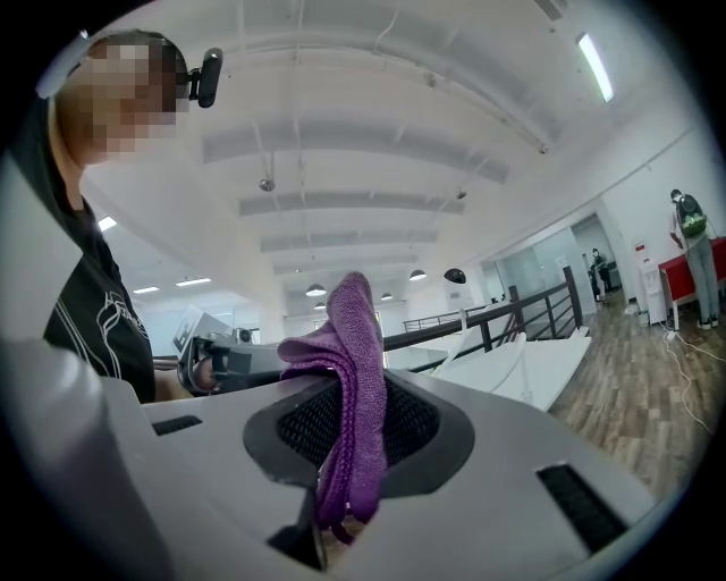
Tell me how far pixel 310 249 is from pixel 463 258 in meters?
4.943

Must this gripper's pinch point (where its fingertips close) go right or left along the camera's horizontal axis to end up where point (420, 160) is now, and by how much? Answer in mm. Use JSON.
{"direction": "right", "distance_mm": 1028}

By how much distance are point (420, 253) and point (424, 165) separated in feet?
15.003

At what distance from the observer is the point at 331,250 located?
5582mm

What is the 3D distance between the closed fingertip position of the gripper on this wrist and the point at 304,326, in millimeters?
8947

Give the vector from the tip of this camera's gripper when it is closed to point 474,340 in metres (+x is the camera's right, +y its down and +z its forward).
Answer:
(2.155, 1.002, 2.753)

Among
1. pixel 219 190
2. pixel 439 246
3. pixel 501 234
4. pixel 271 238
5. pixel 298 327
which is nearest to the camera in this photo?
pixel 219 190

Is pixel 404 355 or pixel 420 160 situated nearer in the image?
pixel 420 160

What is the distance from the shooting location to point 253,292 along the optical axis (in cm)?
444.4

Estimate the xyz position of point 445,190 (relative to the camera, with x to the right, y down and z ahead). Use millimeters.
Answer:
(2035, -2387, 3662)

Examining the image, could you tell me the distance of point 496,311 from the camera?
1221 millimetres

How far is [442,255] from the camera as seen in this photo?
598.0 cm

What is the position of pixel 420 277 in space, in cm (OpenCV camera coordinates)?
(186.4, -28.9, 539.1)

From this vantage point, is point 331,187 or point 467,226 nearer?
point 331,187

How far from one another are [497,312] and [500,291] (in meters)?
5.394

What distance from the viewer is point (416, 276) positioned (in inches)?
211.61

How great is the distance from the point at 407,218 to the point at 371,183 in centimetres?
182.7

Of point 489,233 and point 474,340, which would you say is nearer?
point 474,340

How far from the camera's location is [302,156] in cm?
235.5

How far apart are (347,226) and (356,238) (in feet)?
2.125

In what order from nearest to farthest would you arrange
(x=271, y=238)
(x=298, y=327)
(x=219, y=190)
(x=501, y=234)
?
(x=219, y=190) < (x=501, y=234) < (x=271, y=238) < (x=298, y=327)

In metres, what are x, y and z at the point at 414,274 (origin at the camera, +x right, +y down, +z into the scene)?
(1.688, -0.402, 5.443)

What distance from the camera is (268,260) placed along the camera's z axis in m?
5.303

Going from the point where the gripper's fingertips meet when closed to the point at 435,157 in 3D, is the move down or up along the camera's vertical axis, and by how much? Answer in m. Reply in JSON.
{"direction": "up", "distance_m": 2.436}

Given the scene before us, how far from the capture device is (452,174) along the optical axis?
10.200ft

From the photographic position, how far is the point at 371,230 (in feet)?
16.943

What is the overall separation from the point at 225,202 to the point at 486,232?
20.990 ft
